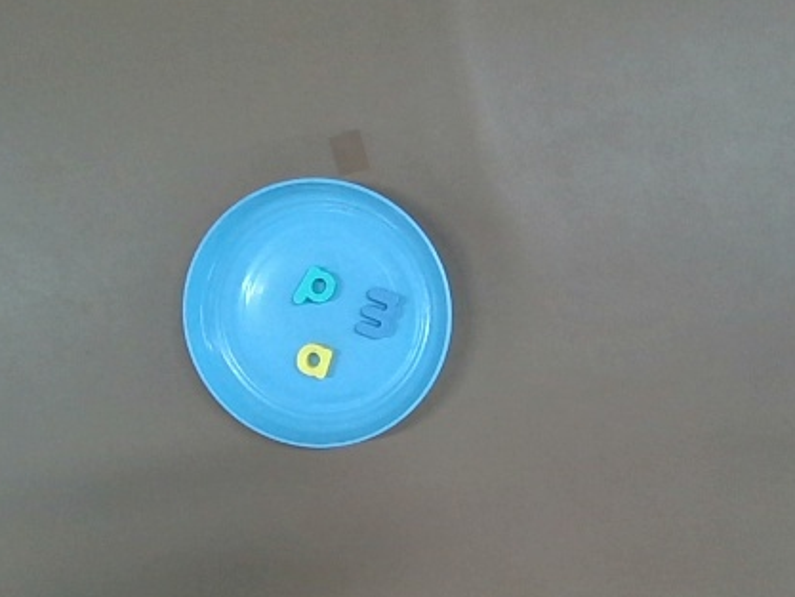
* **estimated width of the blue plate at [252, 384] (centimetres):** 19.9
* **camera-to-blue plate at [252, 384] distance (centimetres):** 56.6
